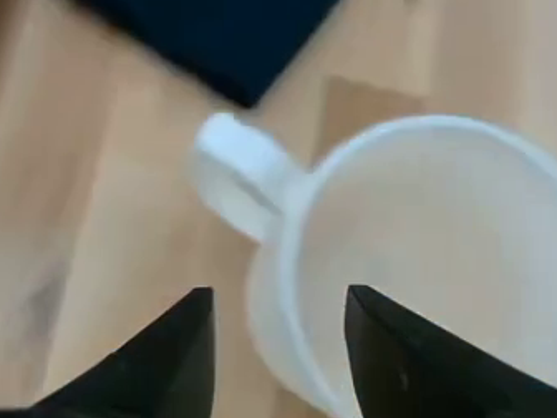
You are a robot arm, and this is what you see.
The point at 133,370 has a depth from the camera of 6.8 cm.
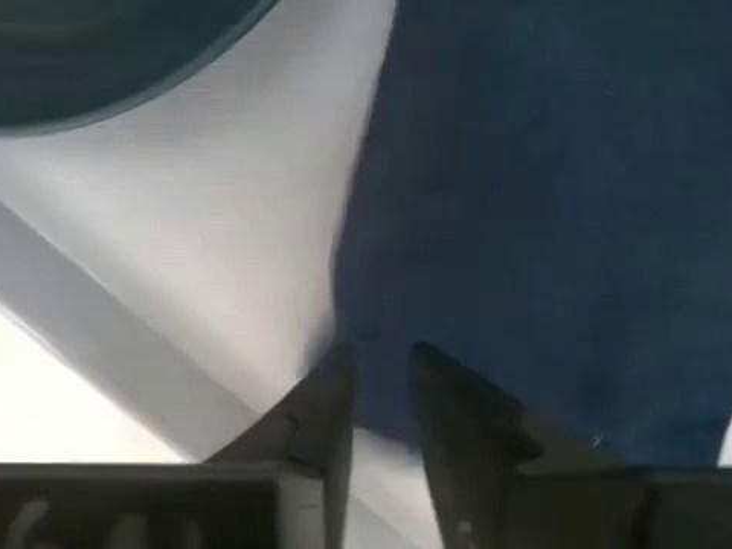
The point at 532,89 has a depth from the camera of 12.2 cm.
